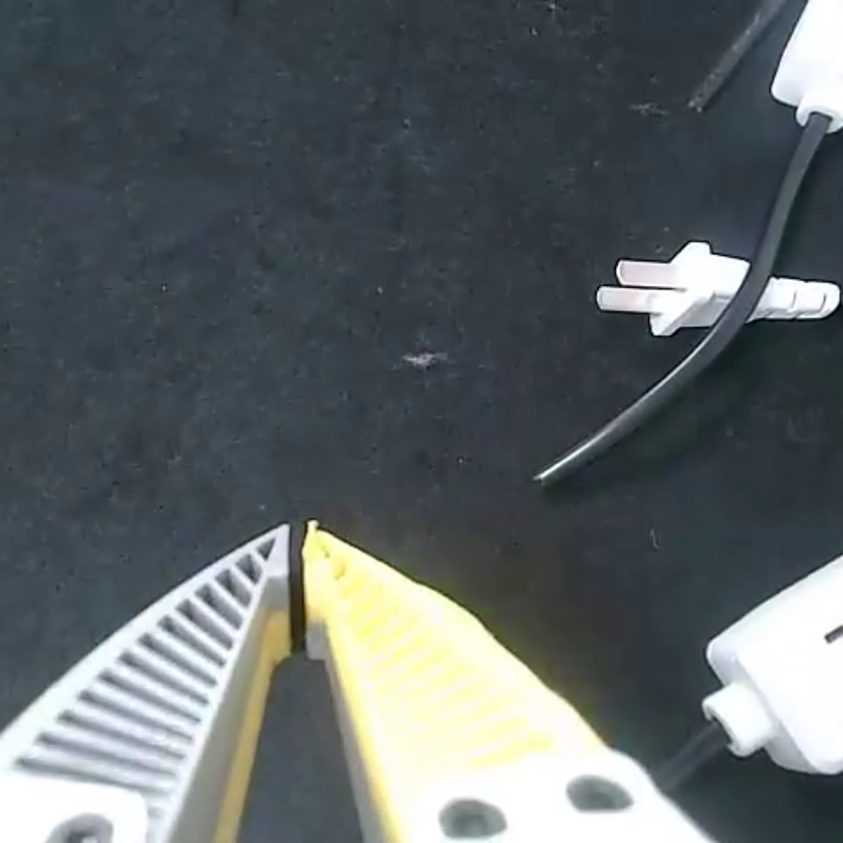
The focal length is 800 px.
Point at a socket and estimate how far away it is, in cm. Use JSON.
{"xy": [833, 659], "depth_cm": 14.6}
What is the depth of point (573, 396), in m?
0.190
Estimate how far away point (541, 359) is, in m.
0.194
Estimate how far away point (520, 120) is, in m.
0.219
